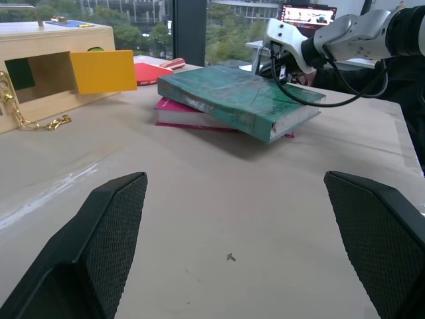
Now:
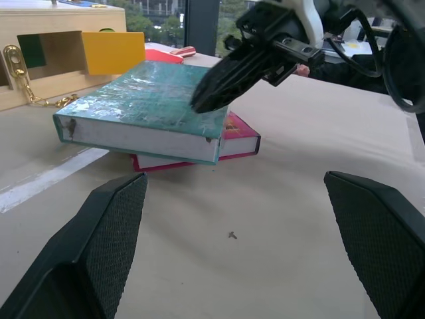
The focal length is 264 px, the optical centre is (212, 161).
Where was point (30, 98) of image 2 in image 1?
[20, 122]
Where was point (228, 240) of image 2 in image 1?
[226, 263]
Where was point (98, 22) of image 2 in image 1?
[86, 42]
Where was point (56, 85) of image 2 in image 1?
[46, 106]
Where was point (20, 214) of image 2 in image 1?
[16, 250]
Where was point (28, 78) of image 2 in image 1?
[17, 102]
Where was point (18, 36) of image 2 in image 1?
[5, 62]
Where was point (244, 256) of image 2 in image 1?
[244, 279]
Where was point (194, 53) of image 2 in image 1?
[183, 64]
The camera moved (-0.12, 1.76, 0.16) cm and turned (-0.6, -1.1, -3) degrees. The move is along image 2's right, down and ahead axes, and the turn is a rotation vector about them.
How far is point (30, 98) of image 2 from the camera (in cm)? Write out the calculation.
In image 1: (20, 122)
Lens distortion: small
Corrected for the turn = (20, 122) rotated by (0.6, 1.1, 3) degrees = (30, 110)
Parallax in y = 110 - 98 = 12 px
Pixels from centre = 110 - 161 = -51 px
Depth = (focal length * move down - pixels from centre * move ahead) / parallax = (264 * 1.76 - (-51) * 0.16) / 12 = (464.64 - (-8.16)) / 12 = 472.8 / 12 = 39.4 cm
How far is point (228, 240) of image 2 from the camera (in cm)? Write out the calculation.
In image 1: (226, 263)
Lens distortion: small
Corrected for the turn = (226, 263) rotated by (0.6, 1.1, 3) degrees = (226, 261)
Parallax in y = 261 - 240 = 21 px
Pixels from centre = 261 - 161 = 100 px
Depth = (focal length * move down - pixels from centre * move ahead) / parallax = (264 * 1.76 - 100 * 0.16) / 21 = (464.64 - 16) / 21 = 448.64 / 21 = 21.4 cm
